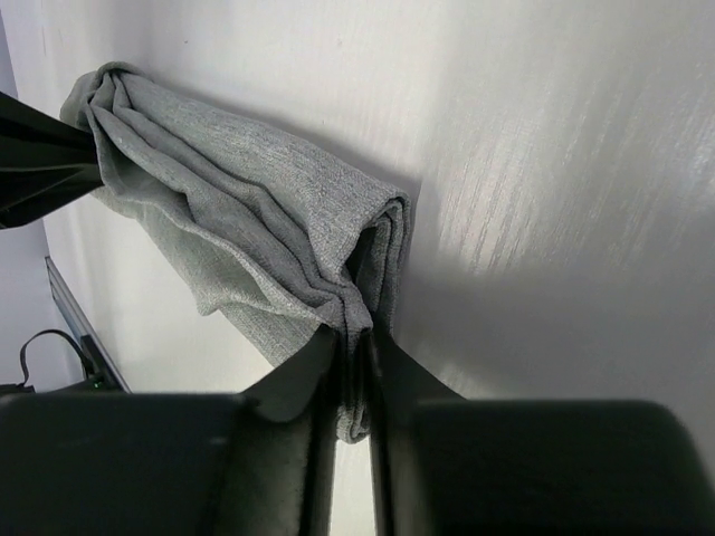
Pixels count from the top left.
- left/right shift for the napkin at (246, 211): Left by 42 mm.
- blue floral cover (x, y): Not in this picture.
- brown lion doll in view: No.
